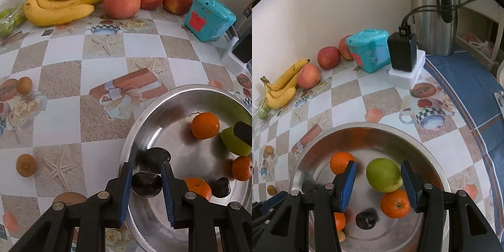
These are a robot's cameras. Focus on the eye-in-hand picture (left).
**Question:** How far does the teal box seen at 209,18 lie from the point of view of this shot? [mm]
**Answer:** 194

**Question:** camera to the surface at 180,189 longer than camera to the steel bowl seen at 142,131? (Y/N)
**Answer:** N

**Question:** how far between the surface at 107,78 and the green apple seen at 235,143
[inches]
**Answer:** 7.5

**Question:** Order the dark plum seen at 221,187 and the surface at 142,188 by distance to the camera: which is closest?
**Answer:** surface at 142,188

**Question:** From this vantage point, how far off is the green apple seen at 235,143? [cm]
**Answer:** 15.5

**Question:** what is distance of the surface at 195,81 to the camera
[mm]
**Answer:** 210

